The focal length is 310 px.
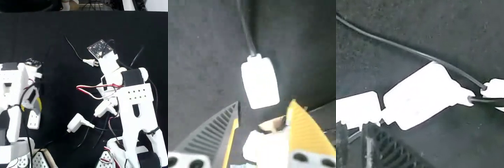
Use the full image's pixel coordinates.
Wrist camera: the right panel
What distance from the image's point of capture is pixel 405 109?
0.708ft

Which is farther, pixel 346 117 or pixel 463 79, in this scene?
pixel 463 79

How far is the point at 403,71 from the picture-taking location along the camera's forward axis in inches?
8.99

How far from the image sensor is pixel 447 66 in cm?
22.9

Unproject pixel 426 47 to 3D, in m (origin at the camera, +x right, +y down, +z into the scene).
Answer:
(0.005, -0.027, 0.228)

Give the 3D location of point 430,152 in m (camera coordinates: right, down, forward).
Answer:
(0.008, 0.055, 0.248)

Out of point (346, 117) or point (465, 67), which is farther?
point (465, 67)

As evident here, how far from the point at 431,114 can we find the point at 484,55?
6.0cm

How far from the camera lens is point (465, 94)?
219 mm

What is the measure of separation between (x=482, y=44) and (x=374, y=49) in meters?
0.079

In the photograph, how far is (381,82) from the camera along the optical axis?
0.226 metres

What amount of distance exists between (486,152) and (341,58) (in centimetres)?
13.7

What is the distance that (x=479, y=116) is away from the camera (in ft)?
0.817

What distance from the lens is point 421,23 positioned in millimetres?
224

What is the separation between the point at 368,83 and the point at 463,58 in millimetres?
72

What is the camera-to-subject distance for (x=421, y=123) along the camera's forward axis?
241mm
